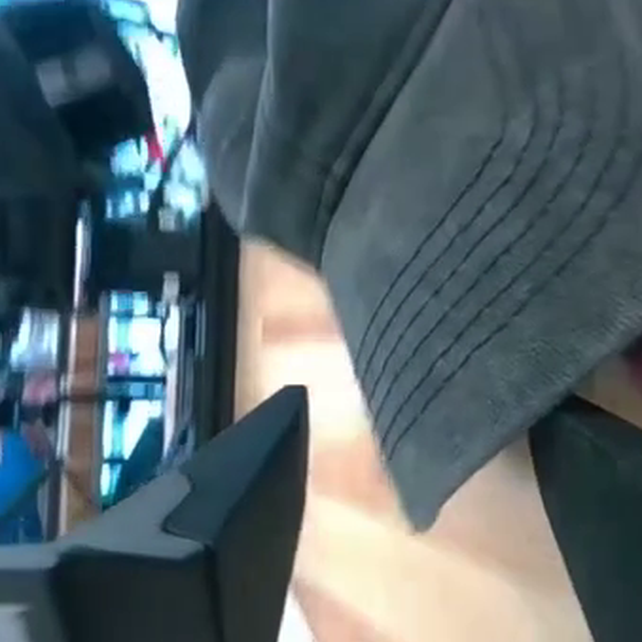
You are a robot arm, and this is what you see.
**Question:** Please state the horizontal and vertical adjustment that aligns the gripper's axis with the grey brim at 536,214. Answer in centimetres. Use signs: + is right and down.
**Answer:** (1.8, -3.5)

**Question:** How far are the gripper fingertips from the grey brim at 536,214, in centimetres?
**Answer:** 4.1

